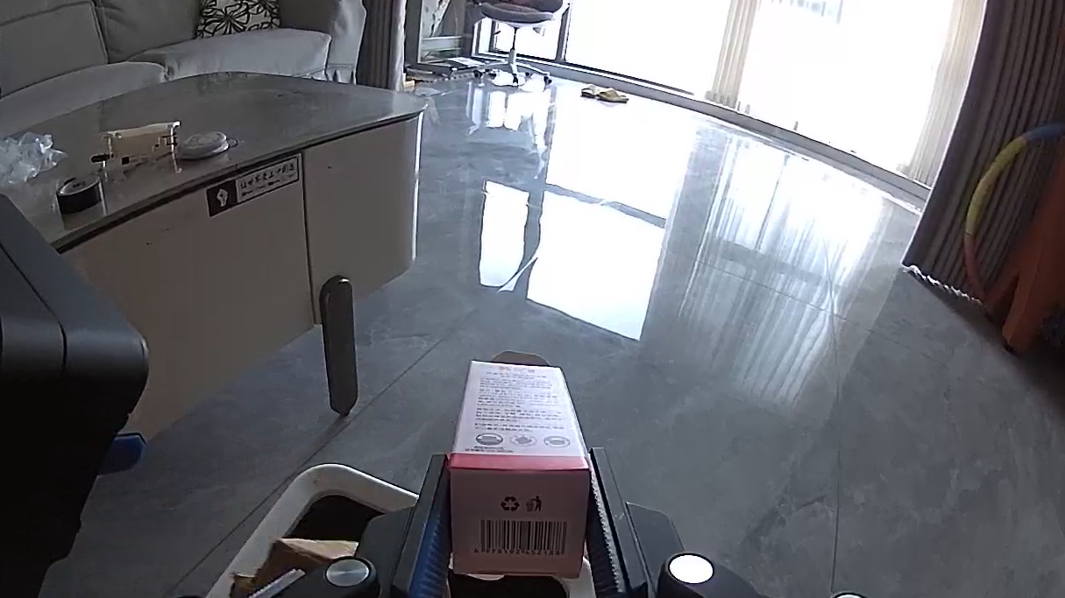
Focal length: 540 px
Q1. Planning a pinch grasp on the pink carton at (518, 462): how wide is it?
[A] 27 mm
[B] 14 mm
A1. [A] 27 mm

